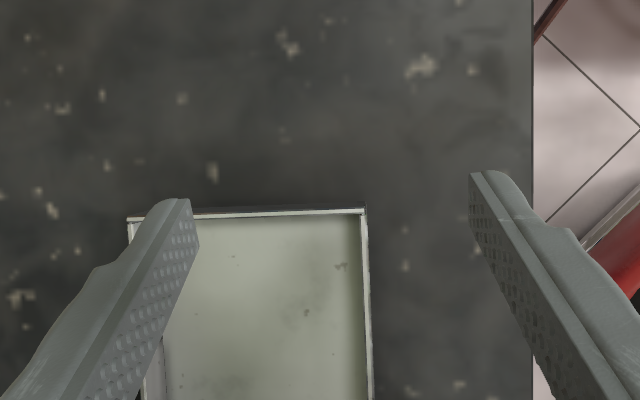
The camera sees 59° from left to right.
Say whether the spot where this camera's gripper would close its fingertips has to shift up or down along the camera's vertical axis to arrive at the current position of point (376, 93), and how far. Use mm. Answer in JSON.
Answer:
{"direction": "up", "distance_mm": 68}

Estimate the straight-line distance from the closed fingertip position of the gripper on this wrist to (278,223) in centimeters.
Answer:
18.8

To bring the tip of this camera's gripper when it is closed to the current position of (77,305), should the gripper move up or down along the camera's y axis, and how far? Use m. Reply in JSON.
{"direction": "down", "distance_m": 0.019}

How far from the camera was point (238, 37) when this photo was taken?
34.9cm

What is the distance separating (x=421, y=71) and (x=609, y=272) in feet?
2.659

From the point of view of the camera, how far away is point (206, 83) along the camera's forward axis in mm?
354

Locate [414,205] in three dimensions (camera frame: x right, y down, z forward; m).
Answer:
(0.058, 0.003, 0.348)

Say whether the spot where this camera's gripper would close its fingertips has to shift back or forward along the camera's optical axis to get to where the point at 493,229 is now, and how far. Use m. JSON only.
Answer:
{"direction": "back", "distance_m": 0.029}

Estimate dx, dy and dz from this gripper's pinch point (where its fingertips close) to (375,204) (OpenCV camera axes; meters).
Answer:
(0.032, 0.000, 0.183)

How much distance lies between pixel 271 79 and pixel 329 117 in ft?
0.141

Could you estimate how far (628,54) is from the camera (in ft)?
3.741

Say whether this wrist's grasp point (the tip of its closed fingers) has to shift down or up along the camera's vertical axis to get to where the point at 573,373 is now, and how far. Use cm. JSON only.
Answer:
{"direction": "down", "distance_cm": 2.5}

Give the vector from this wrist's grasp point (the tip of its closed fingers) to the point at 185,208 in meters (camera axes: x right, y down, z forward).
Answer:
(-0.041, -0.001, -0.006)

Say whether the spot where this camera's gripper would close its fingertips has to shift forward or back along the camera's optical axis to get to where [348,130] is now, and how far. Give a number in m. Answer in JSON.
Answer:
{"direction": "forward", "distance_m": 0.180}

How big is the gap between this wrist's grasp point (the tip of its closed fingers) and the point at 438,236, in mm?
195

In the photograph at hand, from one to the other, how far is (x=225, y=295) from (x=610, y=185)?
1045 millimetres

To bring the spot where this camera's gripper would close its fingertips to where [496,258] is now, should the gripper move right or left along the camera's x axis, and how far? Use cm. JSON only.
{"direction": "right", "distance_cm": 3.9}

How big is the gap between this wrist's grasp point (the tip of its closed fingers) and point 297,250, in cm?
18.9

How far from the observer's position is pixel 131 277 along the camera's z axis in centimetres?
12.7

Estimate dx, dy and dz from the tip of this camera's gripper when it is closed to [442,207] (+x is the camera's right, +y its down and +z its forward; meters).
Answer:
(0.072, 0.001, 0.179)
